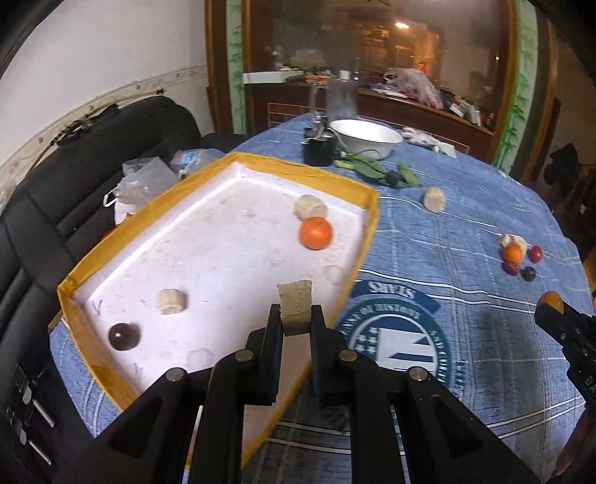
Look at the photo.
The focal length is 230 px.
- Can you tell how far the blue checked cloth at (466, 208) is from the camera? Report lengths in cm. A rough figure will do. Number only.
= 30
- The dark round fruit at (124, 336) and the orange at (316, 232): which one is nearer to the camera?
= dark round fruit
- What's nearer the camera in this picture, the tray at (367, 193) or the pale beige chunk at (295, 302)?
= pale beige chunk
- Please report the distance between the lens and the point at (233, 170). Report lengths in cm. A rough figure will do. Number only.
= 31
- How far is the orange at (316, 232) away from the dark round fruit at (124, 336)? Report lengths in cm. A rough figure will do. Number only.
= 19
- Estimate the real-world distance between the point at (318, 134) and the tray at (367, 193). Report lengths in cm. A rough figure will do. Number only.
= 15
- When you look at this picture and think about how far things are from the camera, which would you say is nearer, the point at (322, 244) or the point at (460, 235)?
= point at (322, 244)
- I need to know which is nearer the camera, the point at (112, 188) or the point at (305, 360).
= point at (305, 360)
